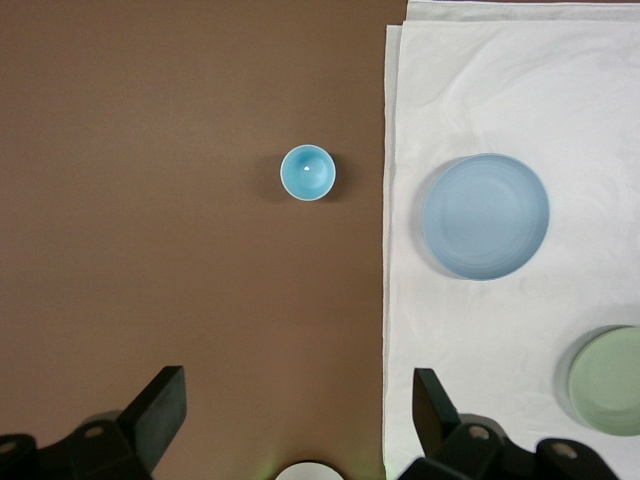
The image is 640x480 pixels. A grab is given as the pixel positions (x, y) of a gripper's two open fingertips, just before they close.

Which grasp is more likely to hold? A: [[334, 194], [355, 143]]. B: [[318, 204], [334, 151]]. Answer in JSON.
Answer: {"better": "B", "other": "slips"}

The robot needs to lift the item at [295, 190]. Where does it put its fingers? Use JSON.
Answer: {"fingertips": [[306, 202], [308, 143]]}

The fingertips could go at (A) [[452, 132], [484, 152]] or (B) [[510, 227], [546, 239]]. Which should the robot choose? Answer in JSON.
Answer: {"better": "B", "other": "finger_hits_object"}

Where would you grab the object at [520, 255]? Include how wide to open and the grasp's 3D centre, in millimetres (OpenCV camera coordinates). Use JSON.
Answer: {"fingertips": [[461, 281], [471, 249]], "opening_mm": 56, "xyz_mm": [232, 35, 627]}

